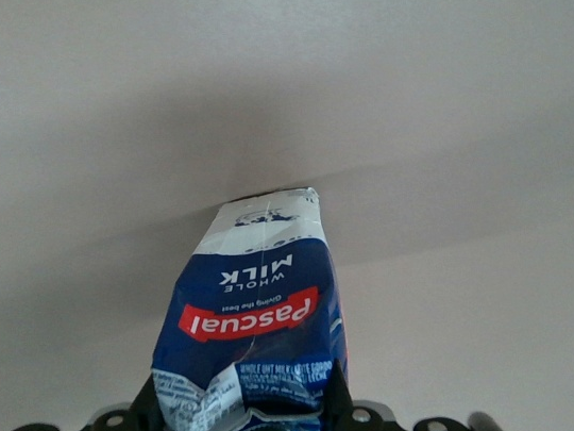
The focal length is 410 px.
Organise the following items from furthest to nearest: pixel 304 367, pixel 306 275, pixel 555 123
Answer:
pixel 555 123 → pixel 306 275 → pixel 304 367

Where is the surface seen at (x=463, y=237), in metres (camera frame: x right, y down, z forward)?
(0.145, 0.018, 0.340)

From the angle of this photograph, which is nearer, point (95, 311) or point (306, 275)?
point (306, 275)

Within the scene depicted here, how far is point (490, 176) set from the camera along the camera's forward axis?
0.322 m

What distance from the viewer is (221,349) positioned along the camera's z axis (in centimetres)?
13.1

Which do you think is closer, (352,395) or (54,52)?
(54,52)

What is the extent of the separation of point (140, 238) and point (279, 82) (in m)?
0.159

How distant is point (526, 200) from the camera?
0.332 m

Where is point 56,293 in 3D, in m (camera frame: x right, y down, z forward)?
(-0.190, 0.064, 0.331)

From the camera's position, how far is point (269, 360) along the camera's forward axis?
0.401 ft

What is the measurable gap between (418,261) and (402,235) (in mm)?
29

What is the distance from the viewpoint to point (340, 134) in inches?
11.87

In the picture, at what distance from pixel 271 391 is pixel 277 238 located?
0.092 m

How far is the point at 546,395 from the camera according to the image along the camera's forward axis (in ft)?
1.364

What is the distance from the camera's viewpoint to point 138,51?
0.271 meters

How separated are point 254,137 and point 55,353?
26.1 centimetres

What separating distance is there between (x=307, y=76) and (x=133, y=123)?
0.126m

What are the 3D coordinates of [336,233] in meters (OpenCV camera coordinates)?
(0.039, 0.015, 0.331)

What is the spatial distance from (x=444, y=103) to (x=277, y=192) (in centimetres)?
13.5

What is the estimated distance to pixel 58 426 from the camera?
1.262ft

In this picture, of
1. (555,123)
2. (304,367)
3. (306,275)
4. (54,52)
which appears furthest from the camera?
(555,123)

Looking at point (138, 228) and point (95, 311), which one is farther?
point (95, 311)

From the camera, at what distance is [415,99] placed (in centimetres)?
29.6
